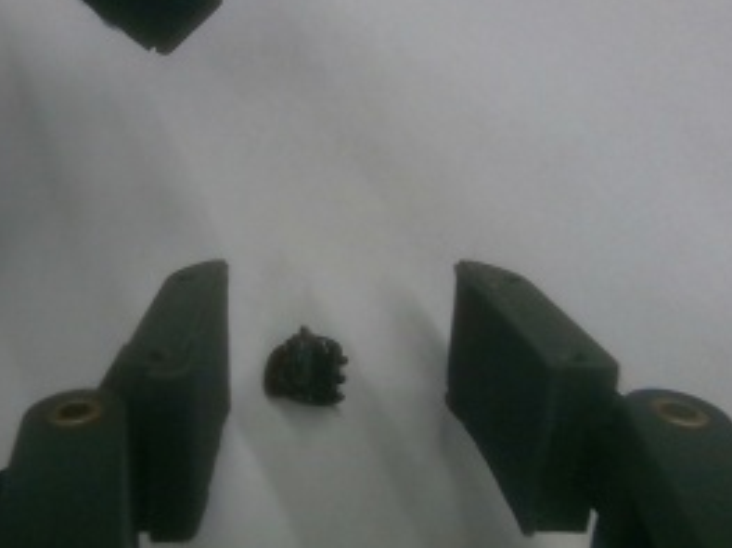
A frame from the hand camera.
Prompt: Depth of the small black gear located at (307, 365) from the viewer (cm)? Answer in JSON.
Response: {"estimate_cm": 11.9}

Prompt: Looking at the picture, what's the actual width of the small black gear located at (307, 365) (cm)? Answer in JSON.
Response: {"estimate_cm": 1.4}

